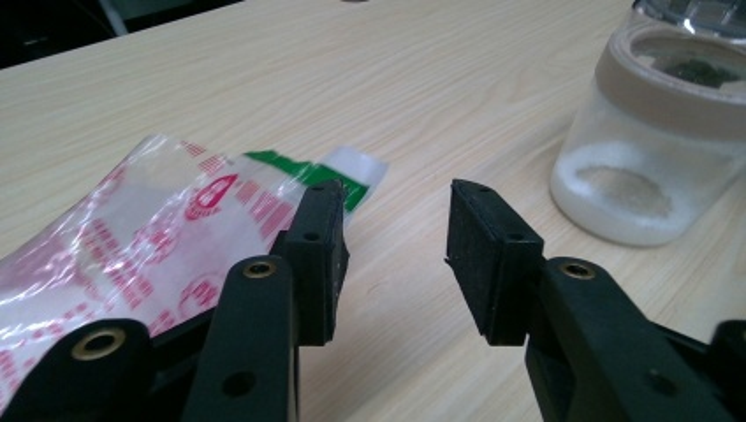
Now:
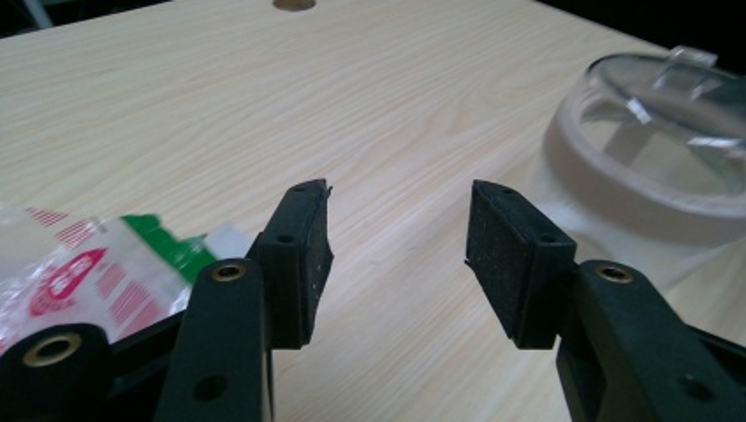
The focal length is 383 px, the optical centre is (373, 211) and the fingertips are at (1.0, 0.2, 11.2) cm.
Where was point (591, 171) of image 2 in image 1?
[651, 85]
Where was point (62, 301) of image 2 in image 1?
[210, 209]
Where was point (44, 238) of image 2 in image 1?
[191, 166]
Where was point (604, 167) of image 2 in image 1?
[663, 81]
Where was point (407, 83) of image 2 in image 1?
[467, 59]
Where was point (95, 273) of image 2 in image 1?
[234, 188]
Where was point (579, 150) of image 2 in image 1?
[636, 70]
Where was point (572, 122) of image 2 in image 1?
[624, 52]
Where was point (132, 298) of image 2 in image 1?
[266, 203]
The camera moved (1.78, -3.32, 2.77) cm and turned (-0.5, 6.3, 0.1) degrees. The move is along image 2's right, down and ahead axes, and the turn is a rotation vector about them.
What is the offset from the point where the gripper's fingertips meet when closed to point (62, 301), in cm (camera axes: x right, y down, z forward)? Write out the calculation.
Match in image 1: (210, 209)
Lens distortion: small
Corrected for the turn = (210, 209) rotated by (0.5, -6.3, -0.1) degrees = (158, 206)
Parallax in x = 158 - 62 = 96 px
Pixels from centre = 158 - 373 = -215 px
Depth = (focal length · move right - pixels from centre · move ahead) / parallax = (383 · 1.78 - (-215) · 2.77) / 96 = (681.74 - (-595.55)) / 96 = 1277.29 / 96 = 13.3 cm
Right of the camera = (x - centre x) · depth / focal length = (62 - 373) · 13.3 / 383 = -10.8 cm
Down from the camera = (y - centre y) · depth / focal length = (301 - 211) · 13.3 / 383 = 3.1 cm
Offset = (right, down, depth) - fingertips = (-10.8, 3.1, 13.3) - (1.0, 0.2, 11.2) = (-11.8, 2.9, 2.1) cm
Between the fingers? no
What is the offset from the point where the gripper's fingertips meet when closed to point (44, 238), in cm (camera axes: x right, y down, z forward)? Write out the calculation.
Match in image 1: (191, 166)
Lens distortion: small
Corrected for the turn = (191, 166) rotated by (0.5, -6.3, -0.1) degrees = (136, 160)
Parallax in x = 136 - 44 = 92 px
Pixels from centre = 136 - 373 = -237 px
Depth = (focal length · move right - pixels from centre · move ahead) / parallax = (383 · 1.78 - (-237) · 2.77) / 92 = (681.74 - (-656.49)) / 92 = 1338.23 / 92 = 14.5 cm
Right of the camera ≈ -12.6 cm
Down from the camera ≈ 1.0 cm
Offset = (right, down, depth) - fingertips = (-12.6, 1.0, 14.5) - (1.0, 0.2, 11.2) = (-13.6, 0.8, 3.3) cm
Between the fingers? no
